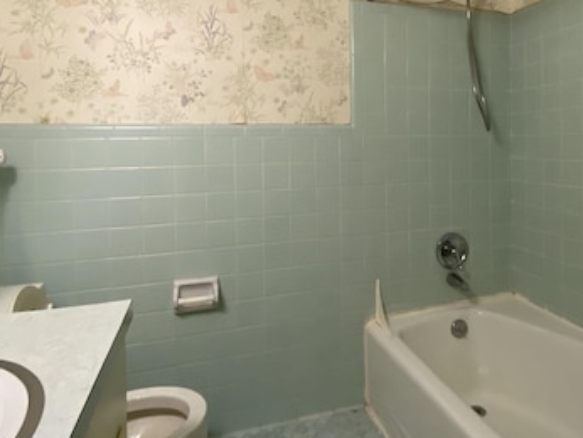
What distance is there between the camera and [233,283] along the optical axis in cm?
152

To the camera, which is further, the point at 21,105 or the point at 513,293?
the point at 513,293

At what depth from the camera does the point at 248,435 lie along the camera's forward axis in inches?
64.0

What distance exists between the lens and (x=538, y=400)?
145cm

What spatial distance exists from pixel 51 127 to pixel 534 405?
6.46 ft

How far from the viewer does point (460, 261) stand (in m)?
1.59

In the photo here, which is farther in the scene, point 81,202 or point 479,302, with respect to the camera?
point 479,302

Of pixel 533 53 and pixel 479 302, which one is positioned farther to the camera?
pixel 479 302

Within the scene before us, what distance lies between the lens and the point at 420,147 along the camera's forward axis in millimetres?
1509

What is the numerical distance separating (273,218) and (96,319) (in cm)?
82

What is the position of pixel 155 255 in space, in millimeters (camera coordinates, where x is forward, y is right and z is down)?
(1461, -443, 100)

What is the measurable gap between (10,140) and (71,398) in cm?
111

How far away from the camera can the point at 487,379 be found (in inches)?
63.4

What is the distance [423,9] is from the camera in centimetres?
140

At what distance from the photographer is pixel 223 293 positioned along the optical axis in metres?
1.52

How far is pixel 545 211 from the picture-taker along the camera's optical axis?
1455 millimetres

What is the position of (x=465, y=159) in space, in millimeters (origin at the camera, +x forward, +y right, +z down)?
(1550, 782, -268)

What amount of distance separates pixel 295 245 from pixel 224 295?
0.31 m

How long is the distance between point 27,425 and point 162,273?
100cm

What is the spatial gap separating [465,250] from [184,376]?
1189 millimetres

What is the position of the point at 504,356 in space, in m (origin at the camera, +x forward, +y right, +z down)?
(1.56, 0.89, 0.55)
